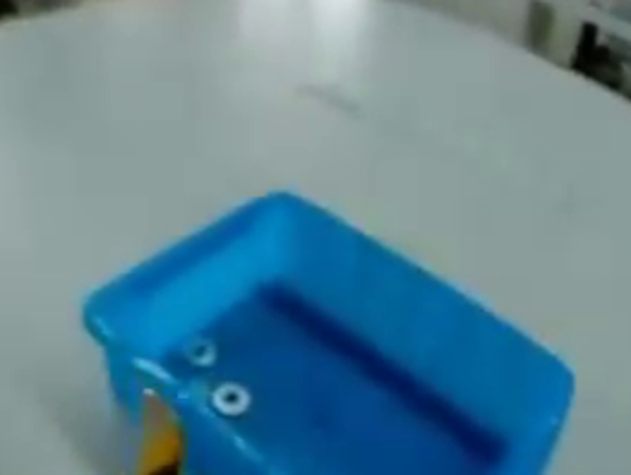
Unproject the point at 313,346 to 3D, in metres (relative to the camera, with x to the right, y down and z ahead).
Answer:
(0.000, 0.053, 0.246)

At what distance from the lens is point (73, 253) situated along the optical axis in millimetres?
268

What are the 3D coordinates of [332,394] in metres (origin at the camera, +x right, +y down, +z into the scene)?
(0.010, 0.071, 0.228)

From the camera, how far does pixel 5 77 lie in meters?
0.45

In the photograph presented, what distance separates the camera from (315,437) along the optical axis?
0.21 m

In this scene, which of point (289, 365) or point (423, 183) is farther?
point (423, 183)

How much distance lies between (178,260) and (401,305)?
0.339 ft

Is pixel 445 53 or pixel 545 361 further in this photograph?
pixel 445 53

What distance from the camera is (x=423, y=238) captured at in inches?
13.45

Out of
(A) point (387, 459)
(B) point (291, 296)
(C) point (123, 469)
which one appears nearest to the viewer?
(C) point (123, 469)

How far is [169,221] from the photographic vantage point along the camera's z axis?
307 millimetres

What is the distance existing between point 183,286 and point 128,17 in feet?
1.96

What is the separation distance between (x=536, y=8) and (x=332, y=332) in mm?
2647

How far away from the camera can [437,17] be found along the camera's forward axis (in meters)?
0.92

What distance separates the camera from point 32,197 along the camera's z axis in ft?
0.98

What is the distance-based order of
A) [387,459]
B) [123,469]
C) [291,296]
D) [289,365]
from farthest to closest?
[291,296], [289,365], [387,459], [123,469]

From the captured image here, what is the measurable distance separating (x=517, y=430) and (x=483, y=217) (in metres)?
0.20

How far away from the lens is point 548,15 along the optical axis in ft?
8.40

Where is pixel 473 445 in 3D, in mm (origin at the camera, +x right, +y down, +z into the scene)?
(80, 94, 219)

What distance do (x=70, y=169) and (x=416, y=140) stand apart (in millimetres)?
300

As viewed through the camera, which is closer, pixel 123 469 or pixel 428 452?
pixel 123 469

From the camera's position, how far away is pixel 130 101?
0.43m

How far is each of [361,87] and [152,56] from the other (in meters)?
0.24
